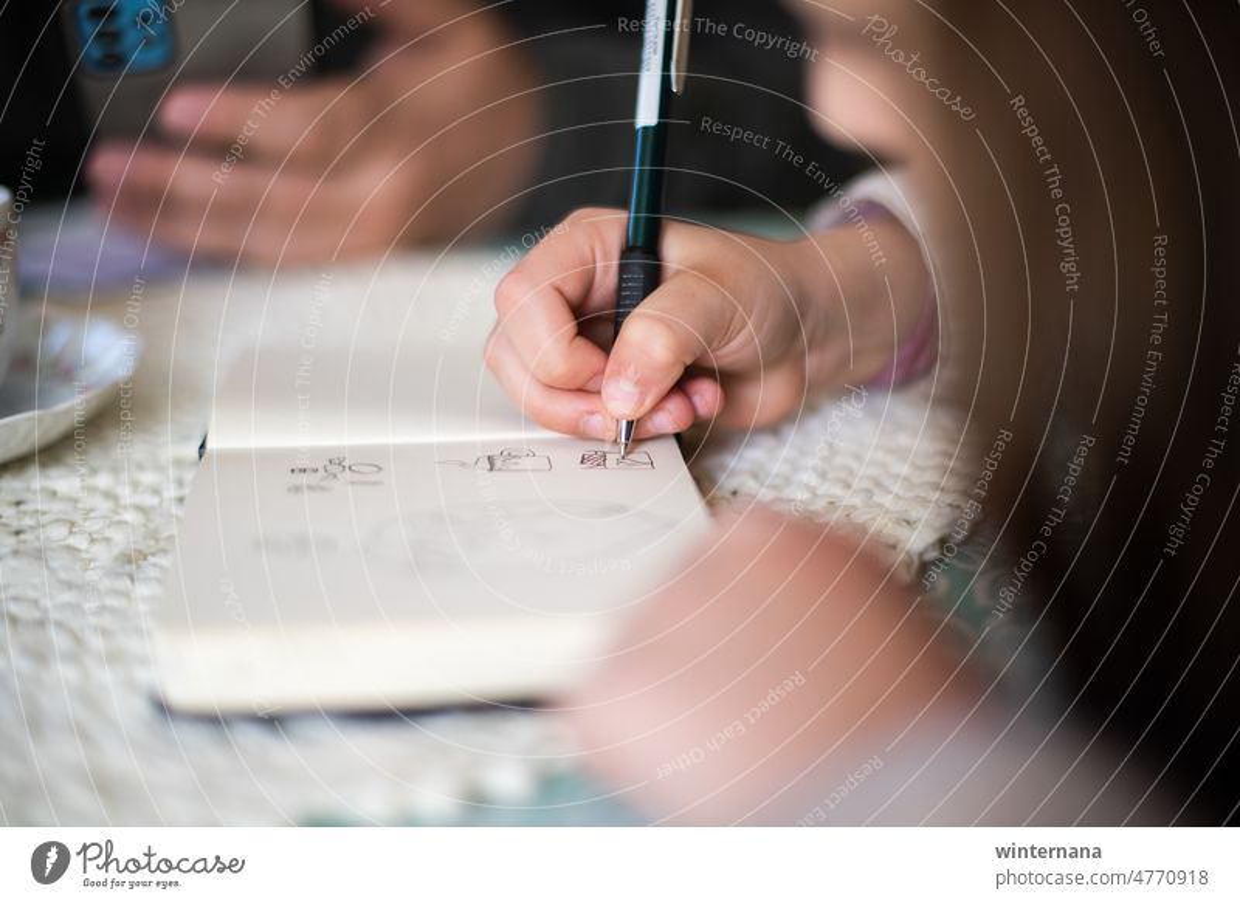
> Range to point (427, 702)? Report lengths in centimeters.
~26.0 centimeters
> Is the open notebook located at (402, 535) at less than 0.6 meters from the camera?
yes
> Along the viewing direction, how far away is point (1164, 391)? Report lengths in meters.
~0.294 meters
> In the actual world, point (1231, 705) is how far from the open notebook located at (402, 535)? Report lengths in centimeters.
~15.2 centimeters
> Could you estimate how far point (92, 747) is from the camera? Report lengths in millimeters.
~255 millimeters
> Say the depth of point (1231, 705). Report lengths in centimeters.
~28.2 centimeters
